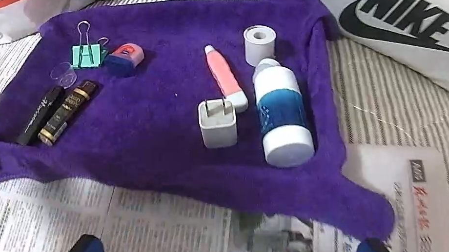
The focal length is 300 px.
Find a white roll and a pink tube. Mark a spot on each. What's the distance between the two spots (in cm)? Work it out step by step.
White roll: at (259, 44), depth ≈ 25.8 cm
Pink tube: at (224, 75), depth ≈ 26.4 cm
Offset across the image ≈ 4.3 cm
Depth offset = 26.4 − 25.8 = 0.6 cm
Straight-line distance = √(offset across the image² + depth offset²) = √(4.3² + 0.6²) = 4.3 cm
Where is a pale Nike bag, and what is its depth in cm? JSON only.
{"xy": [428, 1], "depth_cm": 20.1}
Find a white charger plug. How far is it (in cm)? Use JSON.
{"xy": [218, 124], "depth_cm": 21.7}
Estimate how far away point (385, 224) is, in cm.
18.0
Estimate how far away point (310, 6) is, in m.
0.273
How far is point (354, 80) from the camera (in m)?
0.273
